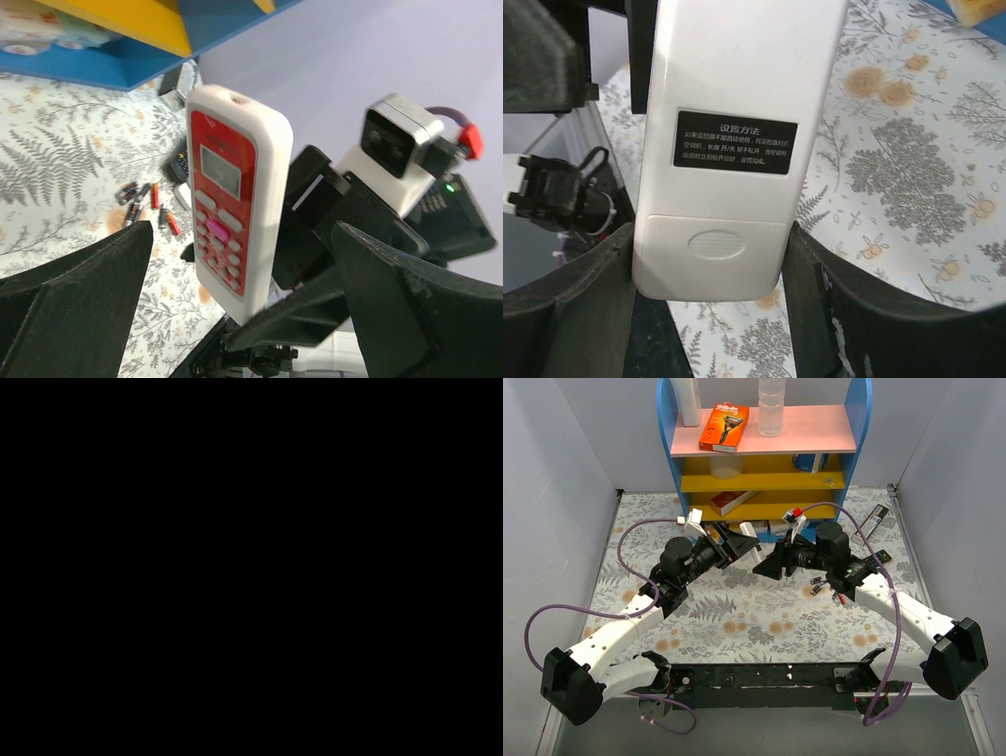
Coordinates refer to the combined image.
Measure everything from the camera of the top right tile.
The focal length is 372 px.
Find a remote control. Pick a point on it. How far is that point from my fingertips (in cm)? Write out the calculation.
Where the fingertips would meet: pixel (711, 231), depth ≈ 14.9 cm
Remote control: pixel (742, 66), depth ≈ 10.4 cm
Forward = object depth − fingertip depth = 10.4 − 14.9 = -4.5 cm
Right of the fingertips ≈ 0.9 cm
Down from the fingertips ≈ -5.2 cm
Straight-line distance = √(forward² + right² + down²) = √((-4.5)² + 0.9² + (-5.2)²) = 6.9 cm
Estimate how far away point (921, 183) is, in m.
0.34
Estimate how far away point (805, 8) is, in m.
0.10
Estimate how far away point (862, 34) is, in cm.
43.0
